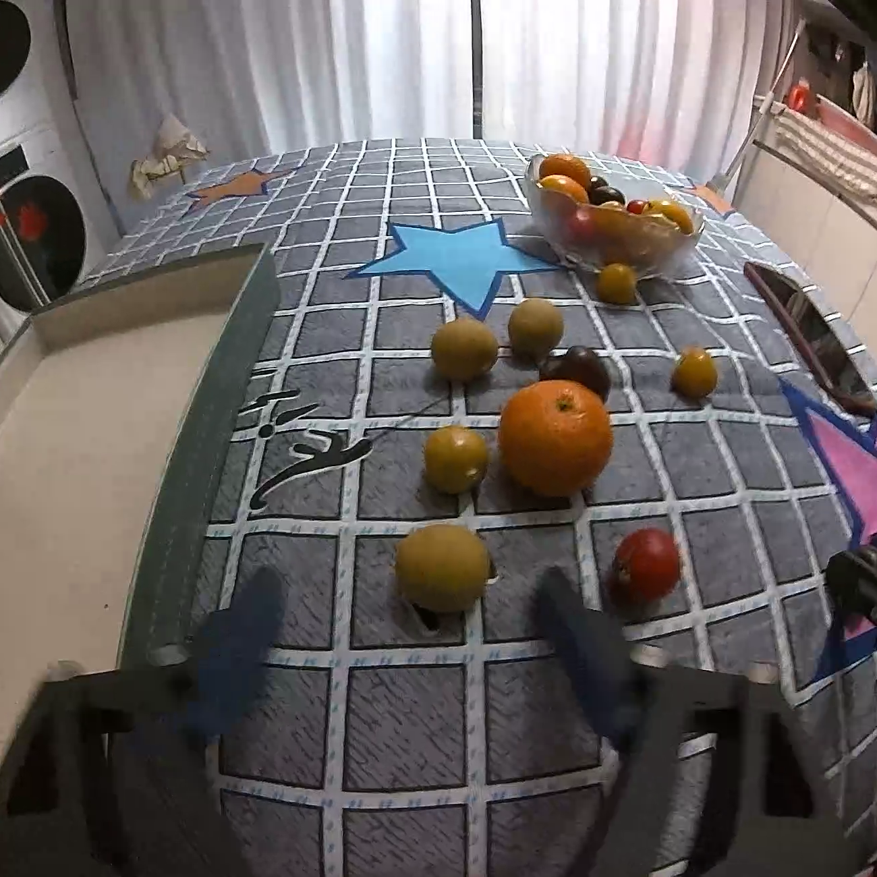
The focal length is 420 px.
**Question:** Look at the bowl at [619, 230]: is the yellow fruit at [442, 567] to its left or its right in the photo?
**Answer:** Left

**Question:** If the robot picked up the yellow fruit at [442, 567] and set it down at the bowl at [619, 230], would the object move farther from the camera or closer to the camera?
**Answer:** Farther

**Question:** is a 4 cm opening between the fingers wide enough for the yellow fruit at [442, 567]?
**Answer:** Yes

